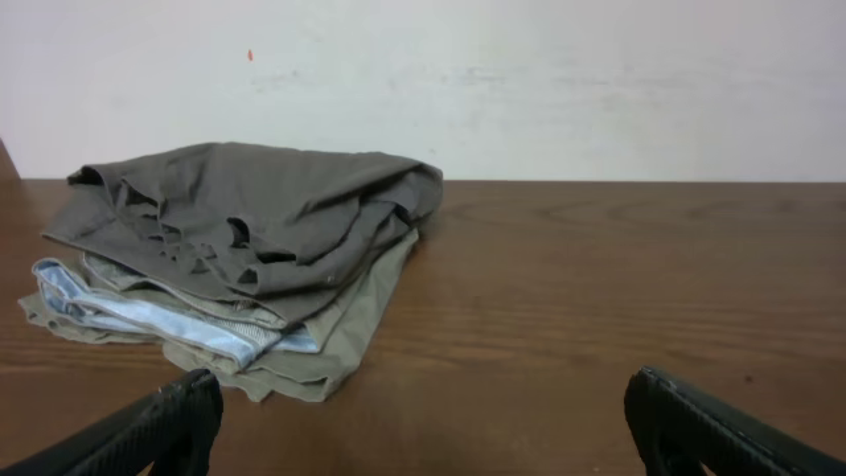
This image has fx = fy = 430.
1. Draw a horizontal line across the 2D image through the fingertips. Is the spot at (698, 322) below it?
no
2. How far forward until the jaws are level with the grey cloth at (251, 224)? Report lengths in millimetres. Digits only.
204
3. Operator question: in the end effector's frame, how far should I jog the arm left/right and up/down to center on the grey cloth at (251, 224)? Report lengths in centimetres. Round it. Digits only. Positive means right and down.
-12, 5
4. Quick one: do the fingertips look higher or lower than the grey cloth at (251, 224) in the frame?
lower
